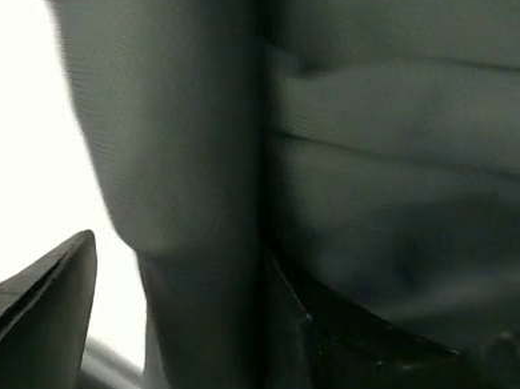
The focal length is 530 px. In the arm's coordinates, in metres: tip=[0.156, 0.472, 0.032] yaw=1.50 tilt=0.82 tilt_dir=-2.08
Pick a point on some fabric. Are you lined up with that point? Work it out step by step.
Fabric: pixel (367, 41)
Spot straight below the gripper: (201, 228)
Offset right in the picture ~ 0.041 m
Offset up in the picture ~ 0.065 m
Picture right, in the arm's axes = (cos(yaw), sin(yaw)) = (cos(1.50), sin(1.50)) = (0.071, 0.997)
Picture up, in the arm's axes = (-sin(yaw), cos(yaw)) = (-0.997, 0.071)
Move = offset right * picture right + offset up * picture up = 0.041 * (0.071, 0.997) + 0.065 * (-0.997, 0.071) = (-0.062, 0.045) m
Goal = tip + move = (0.156, 0.472) + (-0.062, 0.045) = (0.094, 0.517) m
Distance to move = sqrt((-0.062)**2 + 0.045**2) = 0.077 m
Lined up (within 0.02 m)? 0.077 >= 0.02, so no
